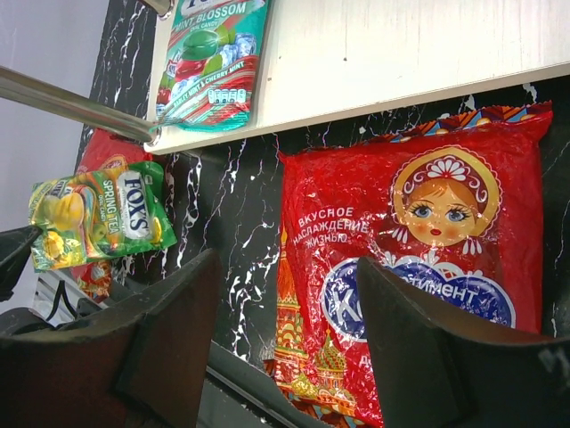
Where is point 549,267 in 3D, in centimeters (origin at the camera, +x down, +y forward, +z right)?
(3.3, 22.8, 17.3)

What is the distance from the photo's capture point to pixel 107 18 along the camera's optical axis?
665 mm

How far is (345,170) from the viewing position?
27.4 centimetres

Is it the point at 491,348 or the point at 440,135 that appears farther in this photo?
the point at 440,135

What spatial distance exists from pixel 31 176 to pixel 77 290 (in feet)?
0.84

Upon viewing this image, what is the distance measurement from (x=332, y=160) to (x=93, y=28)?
2.246ft

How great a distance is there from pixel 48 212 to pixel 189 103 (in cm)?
22.1

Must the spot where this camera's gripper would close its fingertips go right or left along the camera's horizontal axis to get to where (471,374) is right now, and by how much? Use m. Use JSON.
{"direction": "right", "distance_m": 0.031}

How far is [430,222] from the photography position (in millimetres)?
235

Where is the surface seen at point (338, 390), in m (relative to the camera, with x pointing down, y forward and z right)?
(0.128, 0.258, 0.037)

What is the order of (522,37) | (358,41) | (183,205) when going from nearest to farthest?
1. (522,37)
2. (358,41)
3. (183,205)

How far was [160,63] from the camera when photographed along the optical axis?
407mm

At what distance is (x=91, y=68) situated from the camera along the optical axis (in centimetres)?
68.3

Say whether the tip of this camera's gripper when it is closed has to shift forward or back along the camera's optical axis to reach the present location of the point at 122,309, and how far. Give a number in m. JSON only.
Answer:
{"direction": "back", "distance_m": 0.062}

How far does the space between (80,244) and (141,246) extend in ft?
0.21

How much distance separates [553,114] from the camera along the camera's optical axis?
0.24 meters

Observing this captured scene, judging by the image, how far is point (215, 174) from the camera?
43.2cm

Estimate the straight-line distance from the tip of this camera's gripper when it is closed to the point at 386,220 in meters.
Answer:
0.13

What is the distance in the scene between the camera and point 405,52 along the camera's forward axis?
0.773 feet

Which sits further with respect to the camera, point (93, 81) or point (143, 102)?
point (93, 81)

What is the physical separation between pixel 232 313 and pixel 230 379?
7.4cm

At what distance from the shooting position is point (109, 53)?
0.64m

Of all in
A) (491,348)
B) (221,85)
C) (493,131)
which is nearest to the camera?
(491,348)

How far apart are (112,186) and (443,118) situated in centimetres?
37.2

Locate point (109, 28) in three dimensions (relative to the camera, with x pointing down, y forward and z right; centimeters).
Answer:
(-35.8, 65.5, -34.1)

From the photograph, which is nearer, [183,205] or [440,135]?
[440,135]

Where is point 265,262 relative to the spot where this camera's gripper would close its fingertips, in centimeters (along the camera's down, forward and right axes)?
(2.8, 22.1, -2.2)
